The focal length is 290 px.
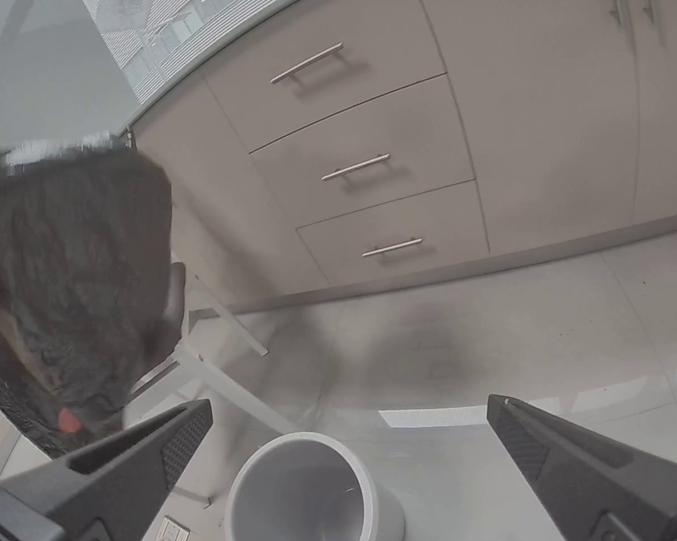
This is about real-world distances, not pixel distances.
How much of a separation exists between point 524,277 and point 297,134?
2.252 feet

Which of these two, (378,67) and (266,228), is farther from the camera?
(266,228)

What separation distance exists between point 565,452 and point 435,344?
0.695 m

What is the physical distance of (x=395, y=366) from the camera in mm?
711

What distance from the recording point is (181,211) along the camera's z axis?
2.599 feet

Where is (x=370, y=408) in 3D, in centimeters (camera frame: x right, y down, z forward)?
(7.6, 32.7, 65.2)

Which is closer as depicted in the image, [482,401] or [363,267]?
[482,401]

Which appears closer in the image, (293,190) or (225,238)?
(293,190)

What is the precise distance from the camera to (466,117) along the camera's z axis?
0.470 m

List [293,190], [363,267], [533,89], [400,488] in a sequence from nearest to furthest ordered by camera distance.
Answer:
1. [533,89]
2. [400,488]
3. [293,190]
4. [363,267]

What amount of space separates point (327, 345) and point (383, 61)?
2.423ft

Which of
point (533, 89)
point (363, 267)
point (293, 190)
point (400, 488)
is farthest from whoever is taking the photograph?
point (363, 267)

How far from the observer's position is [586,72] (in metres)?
0.346

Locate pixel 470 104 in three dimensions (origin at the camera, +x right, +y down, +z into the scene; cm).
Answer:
(24.0, -29.9, 45.3)

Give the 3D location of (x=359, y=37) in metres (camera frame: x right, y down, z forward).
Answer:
(0.034, -0.400, 0.413)

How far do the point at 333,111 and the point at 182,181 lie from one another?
460mm

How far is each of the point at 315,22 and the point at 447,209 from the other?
0.459 metres

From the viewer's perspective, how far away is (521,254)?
2.323ft

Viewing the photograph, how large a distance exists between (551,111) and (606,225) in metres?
0.329

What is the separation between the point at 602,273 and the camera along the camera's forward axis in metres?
0.590

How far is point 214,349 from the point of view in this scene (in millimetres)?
1093

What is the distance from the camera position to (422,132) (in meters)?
0.510

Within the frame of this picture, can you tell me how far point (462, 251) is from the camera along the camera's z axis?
68.3 cm
